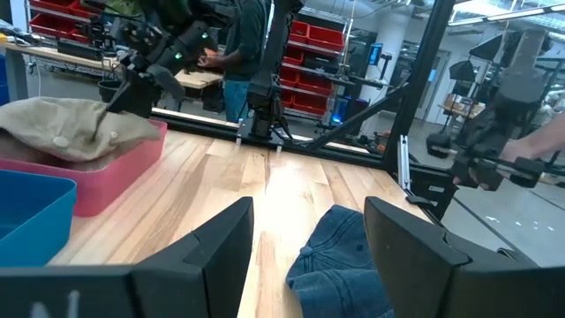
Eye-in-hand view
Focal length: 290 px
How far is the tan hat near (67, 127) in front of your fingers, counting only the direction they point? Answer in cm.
About 28.6 cm.
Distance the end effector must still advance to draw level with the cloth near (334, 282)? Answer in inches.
About 5.4 in.
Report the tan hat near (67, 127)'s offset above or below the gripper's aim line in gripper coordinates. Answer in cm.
Down by 3.3 cm.
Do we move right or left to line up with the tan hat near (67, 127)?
Left.
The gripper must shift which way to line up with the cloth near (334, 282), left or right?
Right.
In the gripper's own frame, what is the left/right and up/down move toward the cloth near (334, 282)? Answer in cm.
Right by 4.0 cm, then down by 16.1 cm.
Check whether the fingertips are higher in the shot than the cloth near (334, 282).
Yes.
